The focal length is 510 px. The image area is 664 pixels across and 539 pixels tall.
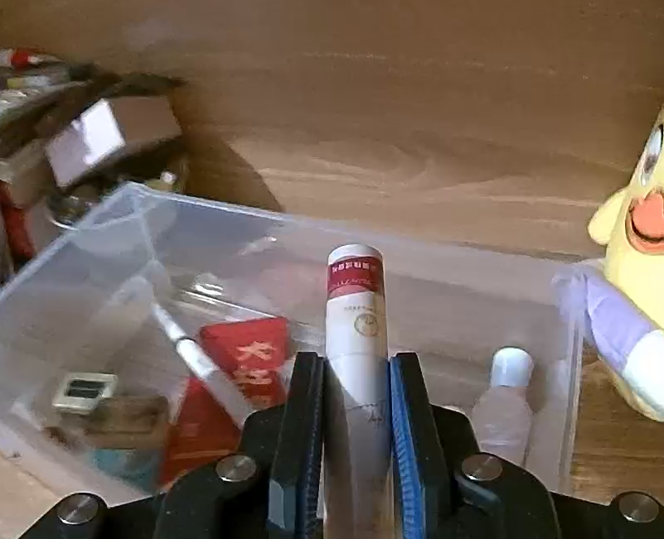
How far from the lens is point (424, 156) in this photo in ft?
1.057

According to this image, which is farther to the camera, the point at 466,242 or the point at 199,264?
the point at 466,242

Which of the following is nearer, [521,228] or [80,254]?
[80,254]

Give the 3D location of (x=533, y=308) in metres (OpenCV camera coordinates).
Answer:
(0.097, 0.019, 0.233)

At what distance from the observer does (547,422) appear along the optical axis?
8.01 inches

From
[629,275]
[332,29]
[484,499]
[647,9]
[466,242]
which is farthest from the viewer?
[466,242]

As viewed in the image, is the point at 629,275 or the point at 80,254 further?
the point at 80,254

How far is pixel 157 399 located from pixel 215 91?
0.721 ft

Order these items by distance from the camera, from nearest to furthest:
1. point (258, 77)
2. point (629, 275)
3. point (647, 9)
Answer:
point (629, 275) < point (647, 9) < point (258, 77)

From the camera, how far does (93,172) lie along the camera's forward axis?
1.055ft

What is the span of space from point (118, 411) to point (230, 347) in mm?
80

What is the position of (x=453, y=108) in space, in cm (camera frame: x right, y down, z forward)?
(7.5, -9.9, 29.7)

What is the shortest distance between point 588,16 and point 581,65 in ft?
0.100

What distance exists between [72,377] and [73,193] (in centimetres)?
14.3

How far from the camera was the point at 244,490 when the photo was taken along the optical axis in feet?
0.245

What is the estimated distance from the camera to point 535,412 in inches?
8.61

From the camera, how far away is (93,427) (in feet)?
0.681

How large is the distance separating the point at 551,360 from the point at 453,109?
16.1 cm

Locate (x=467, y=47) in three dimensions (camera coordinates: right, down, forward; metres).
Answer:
(0.079, -0.129, 0.270)

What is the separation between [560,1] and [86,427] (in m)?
0.326

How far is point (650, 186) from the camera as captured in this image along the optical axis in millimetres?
197

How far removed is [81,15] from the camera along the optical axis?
1.081ft

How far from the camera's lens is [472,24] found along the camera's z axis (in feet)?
0.855
